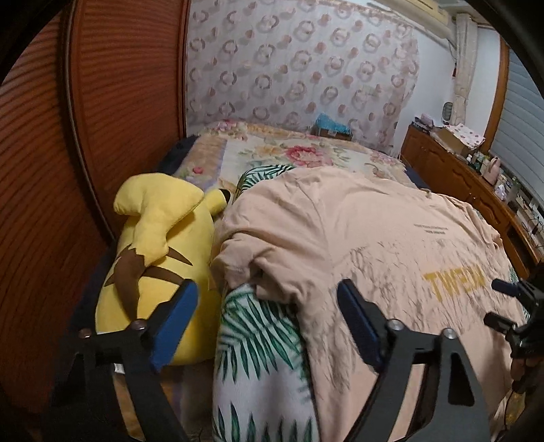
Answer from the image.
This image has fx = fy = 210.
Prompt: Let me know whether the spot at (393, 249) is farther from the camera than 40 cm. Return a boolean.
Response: False

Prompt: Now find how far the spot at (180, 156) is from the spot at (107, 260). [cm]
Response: 52.3 cm.

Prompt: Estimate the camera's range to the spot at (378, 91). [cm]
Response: 149.6 cm.

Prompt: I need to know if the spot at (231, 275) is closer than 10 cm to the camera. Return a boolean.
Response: False

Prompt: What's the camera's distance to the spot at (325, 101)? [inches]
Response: 65.6 in.

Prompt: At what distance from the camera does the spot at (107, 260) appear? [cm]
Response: 47.8 cm.

